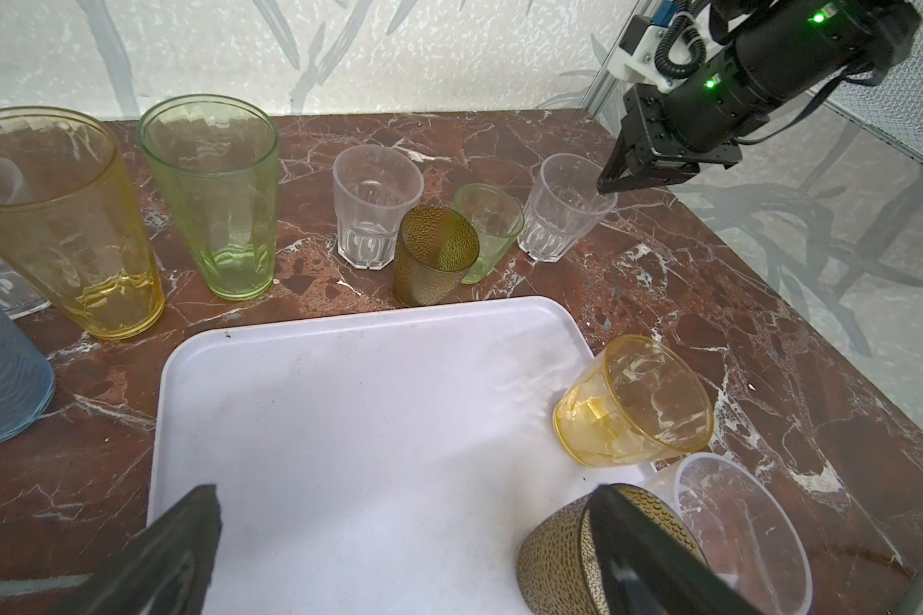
Q: Are my fingertips within 100 millimetres of the twin amber tumbler at (x=24, y=171)? Reply YES or NO.
A: NO
Q: How far left or right of the fingertips is the tall pale-green tumbler at (x=225, y=194)? Roughly is fine.
A: left by 116 millimetres
Q: How far away along the pointing direction is the tall pale-green tumbler at (x=225, y=194) from the gripper fingertips? Roughly is fine.
A: 176 millimetres
Q: quick one: wrist camera frame, up or down for the fingers to point at the tall pale-green tumbler at (x=225, y=194)
A: up
